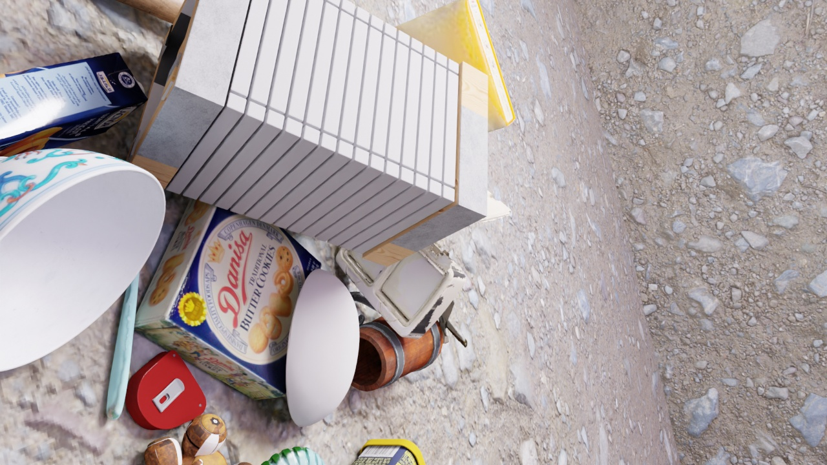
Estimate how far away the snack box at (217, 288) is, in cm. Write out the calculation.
Edge pixels: (137, 309), (285, 379)
Actual size ≈ 14.6 cm
Size in the image = √((285 − 137)² + (379 − 309)²) = 164 px
Focal length ≈ 590 px
Distance from the camera = focal length × actual size / size in the image = 590 × 14.6 / 164 = 52.5 cm
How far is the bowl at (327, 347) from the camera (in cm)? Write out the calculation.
Edge pixels: (322, 269), (304, 427)
Actual size ≈ 15.3 cm
Size in the image = √((322 − 304)² + (427 − 269)²) = 159 px
Distance from the camera = focal length × actual size / size in the image = 590 × 15.3 / 159 = 56.8 cm
